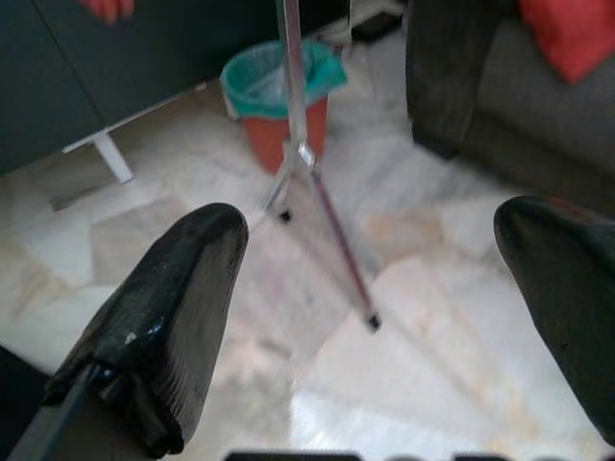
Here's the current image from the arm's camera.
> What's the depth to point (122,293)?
2.6 in
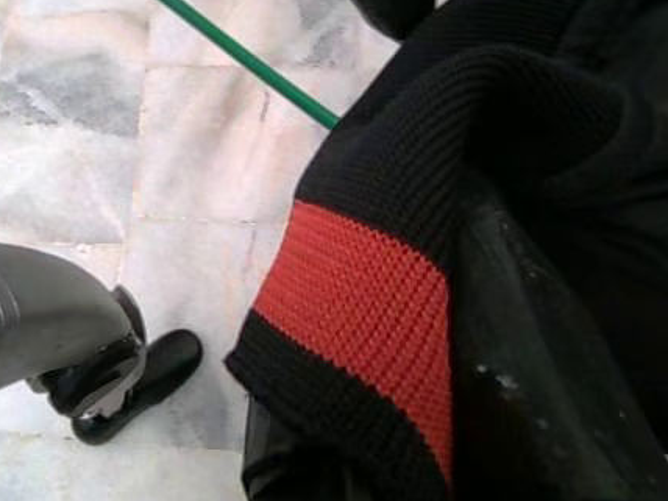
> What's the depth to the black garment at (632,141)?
3.4 in
